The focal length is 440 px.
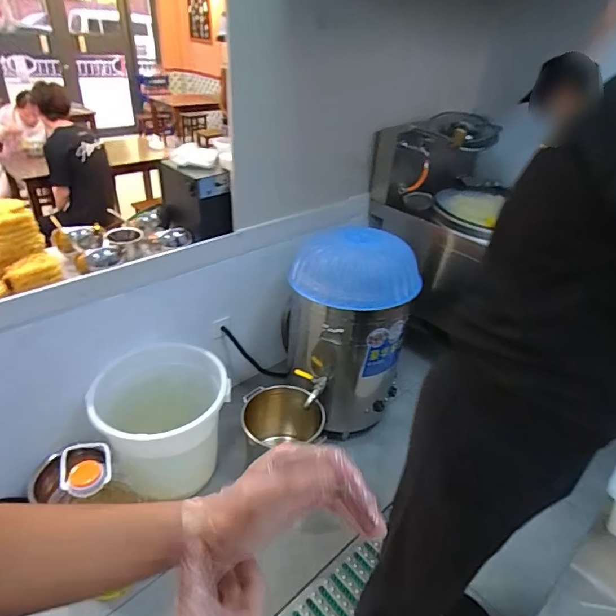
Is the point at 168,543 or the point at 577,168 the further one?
the point at 577,168

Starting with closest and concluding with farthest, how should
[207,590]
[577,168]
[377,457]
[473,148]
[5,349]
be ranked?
[207,590], [577,168], [5,349], [377,457], [473,148]

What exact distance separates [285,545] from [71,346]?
1.013 metres

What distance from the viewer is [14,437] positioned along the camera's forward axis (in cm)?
147.5

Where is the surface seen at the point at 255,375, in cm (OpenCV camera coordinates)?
(-25.2, 32.2, 210.7)

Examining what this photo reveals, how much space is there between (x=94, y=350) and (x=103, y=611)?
81.2 cm

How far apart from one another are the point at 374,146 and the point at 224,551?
2171mm

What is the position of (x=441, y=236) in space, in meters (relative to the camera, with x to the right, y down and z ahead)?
(0.678, -0.361, 2.231)

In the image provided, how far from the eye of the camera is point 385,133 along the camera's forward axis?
82.95 inches

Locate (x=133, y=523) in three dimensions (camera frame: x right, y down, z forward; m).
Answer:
(-0.143, 0.176, 0.360)

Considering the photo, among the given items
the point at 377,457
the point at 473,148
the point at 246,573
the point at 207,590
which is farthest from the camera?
the point at 473,148

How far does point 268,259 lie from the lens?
76.89 inches

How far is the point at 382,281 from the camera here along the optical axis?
5.285 feet

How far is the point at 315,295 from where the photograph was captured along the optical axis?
1594mm

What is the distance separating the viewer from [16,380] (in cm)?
145.8

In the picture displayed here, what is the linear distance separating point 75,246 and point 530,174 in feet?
4.747

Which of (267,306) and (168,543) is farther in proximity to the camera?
(267,306)

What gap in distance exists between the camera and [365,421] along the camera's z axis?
197.1 centimetres

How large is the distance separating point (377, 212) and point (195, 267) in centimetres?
100.4

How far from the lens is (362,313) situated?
5.140 feet

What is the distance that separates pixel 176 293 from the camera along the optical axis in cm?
167.7

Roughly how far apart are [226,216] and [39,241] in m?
0.669
